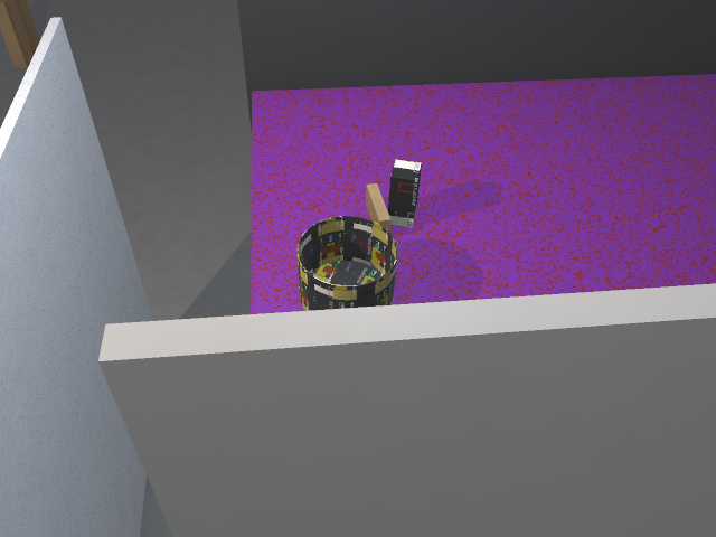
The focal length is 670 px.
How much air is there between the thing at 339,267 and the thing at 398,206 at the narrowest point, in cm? 10.4 cm
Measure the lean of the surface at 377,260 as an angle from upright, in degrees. 1 deg
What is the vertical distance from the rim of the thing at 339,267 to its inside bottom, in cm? 9.5 cm
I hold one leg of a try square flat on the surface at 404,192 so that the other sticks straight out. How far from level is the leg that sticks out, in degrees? 0 deg
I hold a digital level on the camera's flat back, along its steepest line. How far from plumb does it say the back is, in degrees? 46 deg
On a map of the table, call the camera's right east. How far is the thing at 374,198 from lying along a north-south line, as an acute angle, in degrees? 14 deg
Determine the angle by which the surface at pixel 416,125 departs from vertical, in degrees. 90 deg
